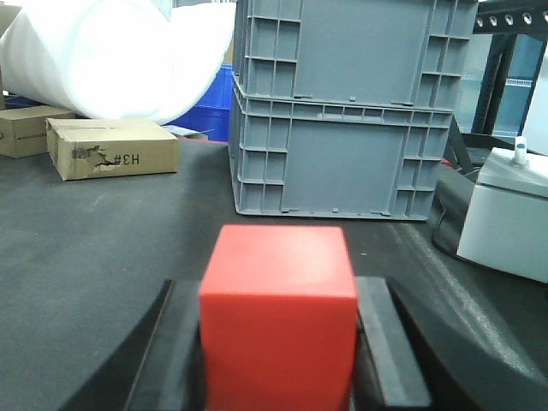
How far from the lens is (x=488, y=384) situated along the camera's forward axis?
7.1cm

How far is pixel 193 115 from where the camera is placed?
5.104 ft

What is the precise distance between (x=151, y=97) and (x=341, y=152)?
2.236 ft

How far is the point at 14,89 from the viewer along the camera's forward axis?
119.6 centimetres

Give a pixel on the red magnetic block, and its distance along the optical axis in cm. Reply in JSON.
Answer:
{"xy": [278, 292], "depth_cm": 8.5}

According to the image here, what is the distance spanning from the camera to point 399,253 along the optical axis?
71.3 cm

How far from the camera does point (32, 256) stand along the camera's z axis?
611mm

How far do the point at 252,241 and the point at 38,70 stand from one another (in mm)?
1177

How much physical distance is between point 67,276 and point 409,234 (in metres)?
0.574

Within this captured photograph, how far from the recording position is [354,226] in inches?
31.68

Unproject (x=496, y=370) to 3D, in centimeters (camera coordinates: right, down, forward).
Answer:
(3.9, 3.2, 7.5)

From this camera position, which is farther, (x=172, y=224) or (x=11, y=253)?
(x=172, y=224)

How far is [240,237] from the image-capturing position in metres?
0.105

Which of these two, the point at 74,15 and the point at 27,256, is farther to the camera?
the point at 74,15

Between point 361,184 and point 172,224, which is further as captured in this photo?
point 361,184

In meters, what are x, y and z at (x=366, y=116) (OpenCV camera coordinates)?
(0.166, -0.136, 0.768)

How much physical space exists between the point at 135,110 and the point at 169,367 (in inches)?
47.48

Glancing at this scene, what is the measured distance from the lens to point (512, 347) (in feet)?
1.674
